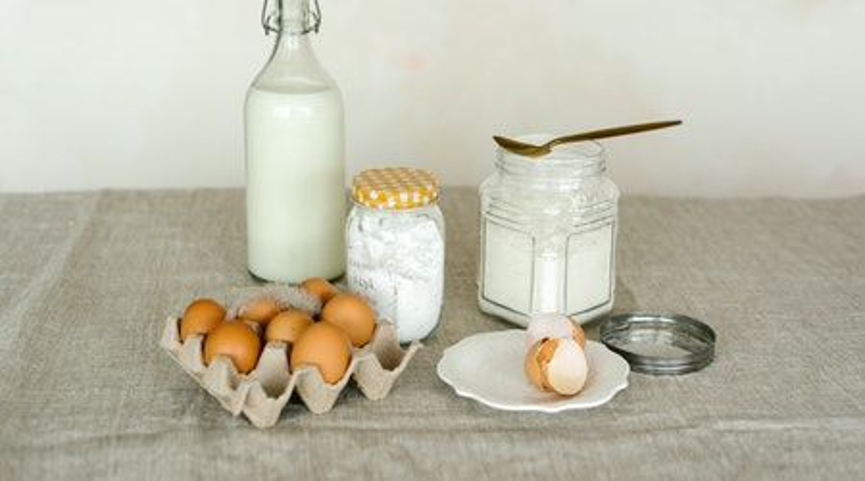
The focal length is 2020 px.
Report the depth value at the small jar with yellow lid at x=396, y=247.
[A] 0.42 meters
[B] 1.70 meters
[C] 0.67 meters
[D] 1.07 meters
Answer: [B] 1.70 meters
Report the depth value at the metal jar lid at x=660, y=341.
[A] 2.97 meters
[B] 1.74 meters
Answer: [B] 1.74 meters
Report the depth value at the glass jar with metal lid at x=548, y=233.
[A] 2.84 meters
[B] 1.73 meters
[C] 7.70 meters
[D] 4.68 meters
Answer: [B] 1.73 meters
Report the depth value at point x=64, y=220.
[A] 0.69 meters
[B] 0.40 meters
[C] 1.19 meters
[D] 2.04 meters
Answer: [D] 2.04 meters
Report the depth value at the white scalloped plate.
[A] 1.63 meters
[B] 0.81 meters
[C] 3.29 meters
Answer: [A] 1.63 meters
Report the depth value at the cardboard egg tray.
[A] 1.57 meters
[B] 2.78 meters
Answer: [A] 1.57 meters
Can you tell how far the golden spoon is from the camera?
[A] 0.43 meters
[B] 0.86 meters
[C] 1.74 meters
[D] 0.21 meters
Answer: [C] 1.74 meters
Report the depth value at point x=819, y=301.
[A] 3.00 meters
[B] 1.83 meters
Answer: [B] 1.83 meters
